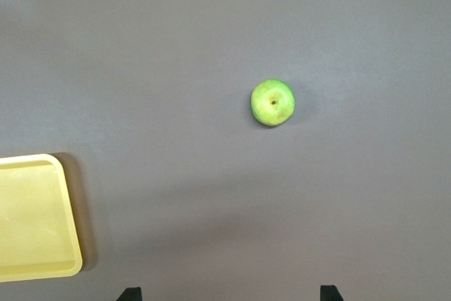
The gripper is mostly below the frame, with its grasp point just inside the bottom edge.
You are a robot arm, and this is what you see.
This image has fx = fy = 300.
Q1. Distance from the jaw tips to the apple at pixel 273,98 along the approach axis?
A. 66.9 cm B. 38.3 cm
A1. B

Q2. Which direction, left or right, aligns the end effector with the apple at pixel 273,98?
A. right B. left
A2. A

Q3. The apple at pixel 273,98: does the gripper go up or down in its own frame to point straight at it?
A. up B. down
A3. A

